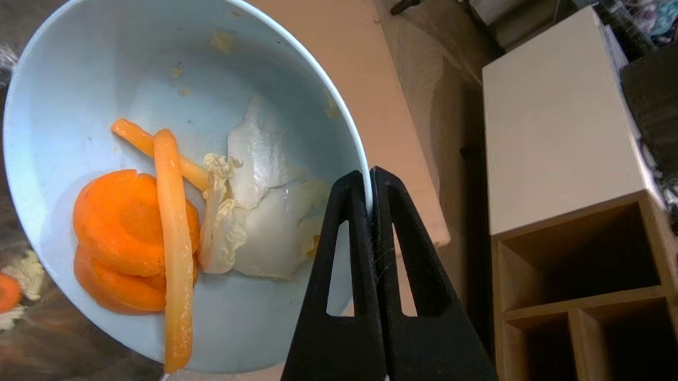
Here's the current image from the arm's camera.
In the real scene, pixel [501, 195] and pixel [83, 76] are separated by 39 inches, point to point.
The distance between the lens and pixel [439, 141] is 47 inches.
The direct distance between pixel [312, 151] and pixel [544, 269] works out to 39 inches.
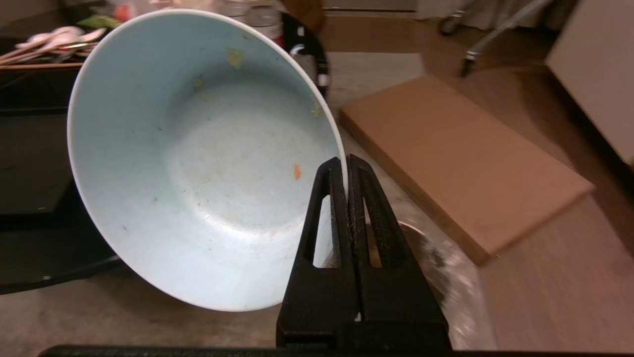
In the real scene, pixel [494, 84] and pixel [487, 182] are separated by 31 inches, point to point.
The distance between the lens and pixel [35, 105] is 22 inches.
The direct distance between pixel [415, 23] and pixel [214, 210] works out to 84 inches.
